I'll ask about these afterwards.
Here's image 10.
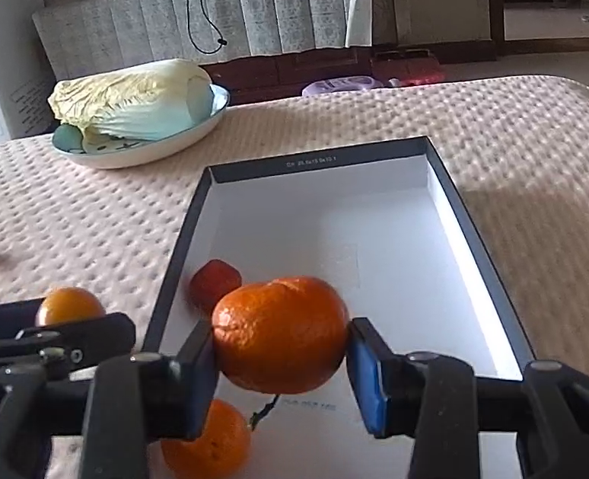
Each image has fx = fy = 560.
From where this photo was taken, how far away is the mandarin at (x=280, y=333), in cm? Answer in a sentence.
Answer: The camera is 12.9cm from the mandarin at (x=280, y=333).
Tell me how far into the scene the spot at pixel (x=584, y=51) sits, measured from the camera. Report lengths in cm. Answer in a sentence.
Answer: Its depth is about 221.5cm.
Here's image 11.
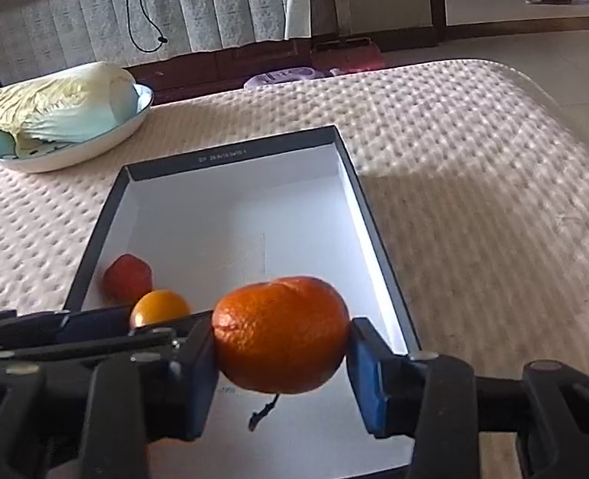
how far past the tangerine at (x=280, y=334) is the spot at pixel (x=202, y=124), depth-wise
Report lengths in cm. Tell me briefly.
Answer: Just about 45.6cm.
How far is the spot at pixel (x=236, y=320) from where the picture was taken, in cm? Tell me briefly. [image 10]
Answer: 13.2cm, roughly.
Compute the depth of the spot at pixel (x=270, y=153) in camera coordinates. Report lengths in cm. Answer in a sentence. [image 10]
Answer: It's about 53.6cm away.
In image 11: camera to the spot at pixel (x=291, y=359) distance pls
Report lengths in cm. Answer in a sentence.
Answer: The spot at pixel (x=291, y=359) sits about 12.9cm away.
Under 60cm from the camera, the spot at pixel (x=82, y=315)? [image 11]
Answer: yes
